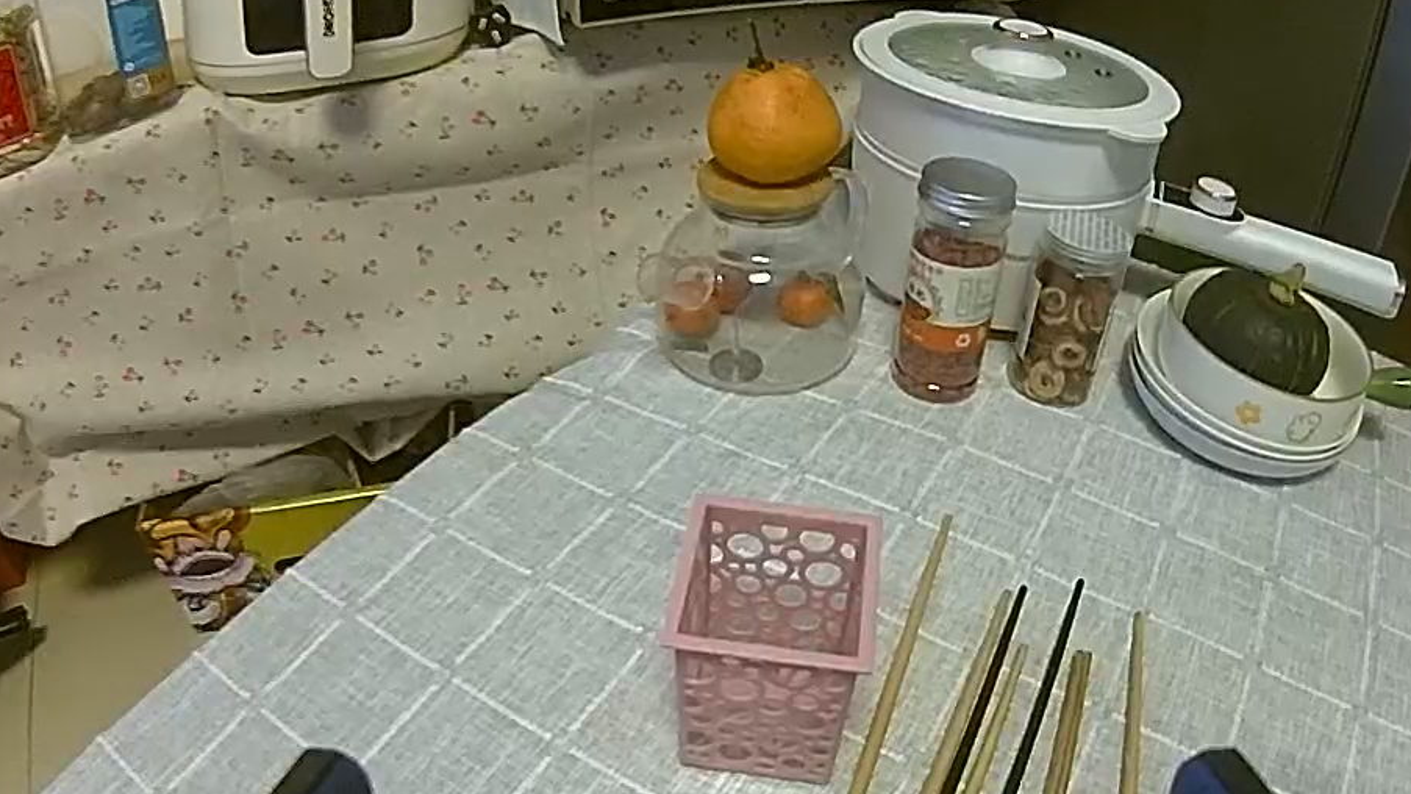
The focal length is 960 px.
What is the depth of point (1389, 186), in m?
0.698
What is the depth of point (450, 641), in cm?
45.0
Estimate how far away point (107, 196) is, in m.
0.557
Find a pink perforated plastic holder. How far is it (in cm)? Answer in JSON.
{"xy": [744, 574], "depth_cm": 40.2}
